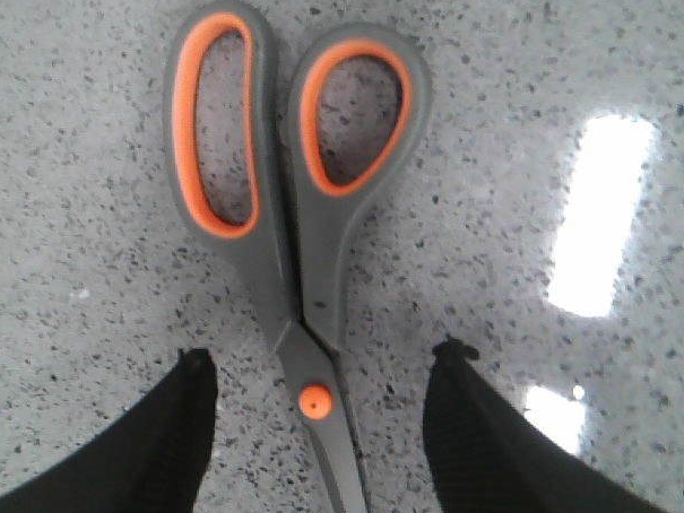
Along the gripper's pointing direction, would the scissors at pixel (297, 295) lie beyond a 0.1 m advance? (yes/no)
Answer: no
